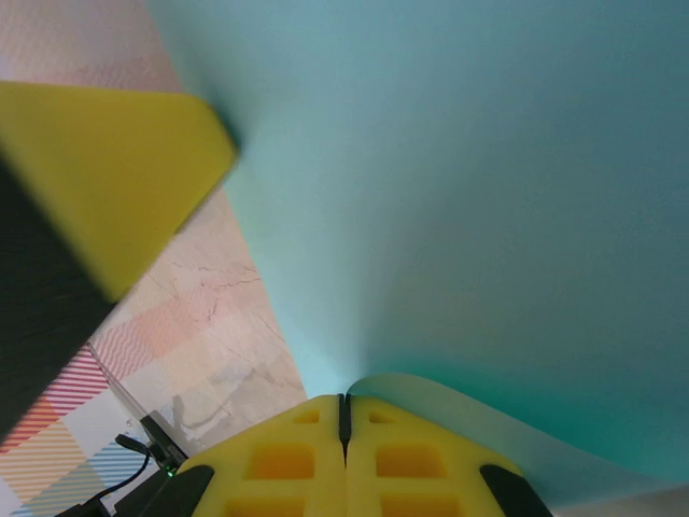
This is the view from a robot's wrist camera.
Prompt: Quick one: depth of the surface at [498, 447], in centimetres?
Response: 7

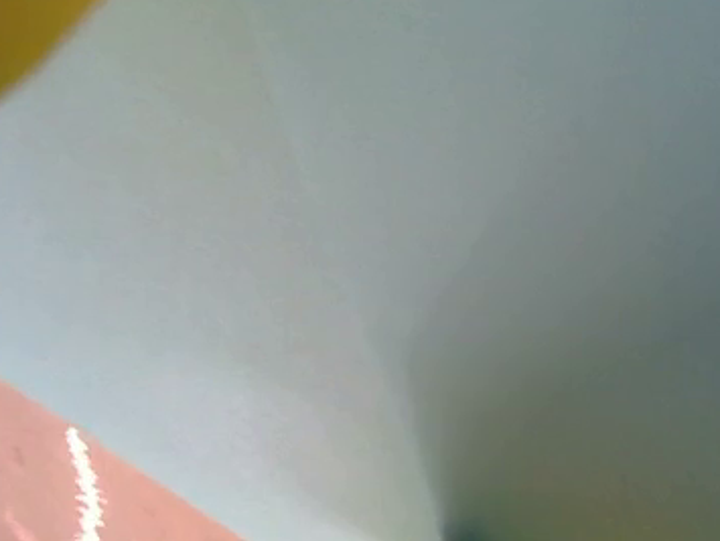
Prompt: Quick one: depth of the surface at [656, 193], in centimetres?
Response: 6

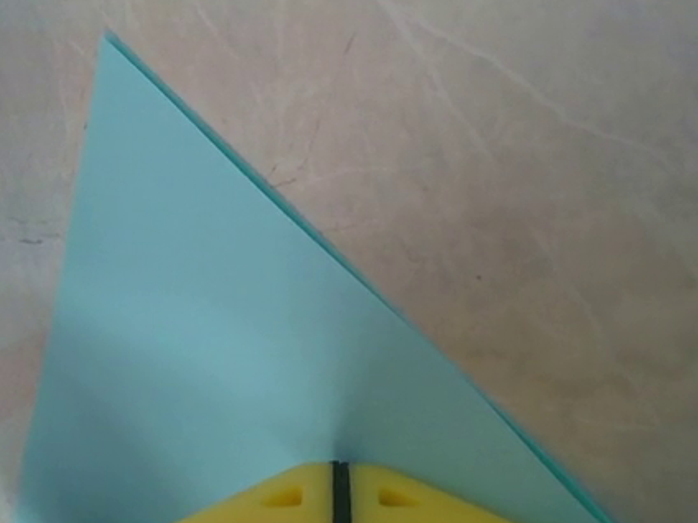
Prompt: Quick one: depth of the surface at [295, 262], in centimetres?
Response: 9

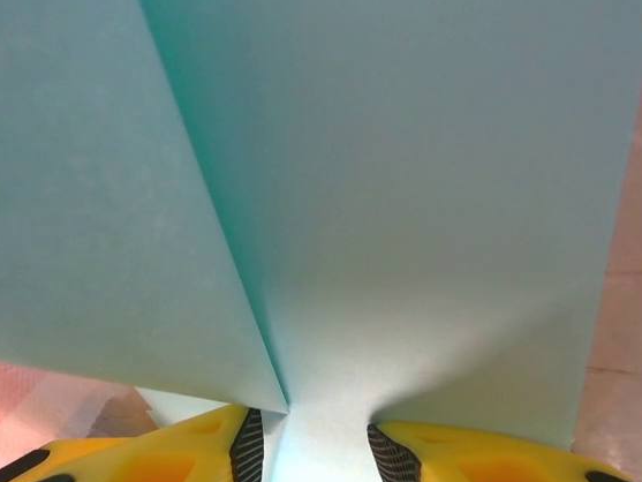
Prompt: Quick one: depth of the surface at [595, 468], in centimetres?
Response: 6

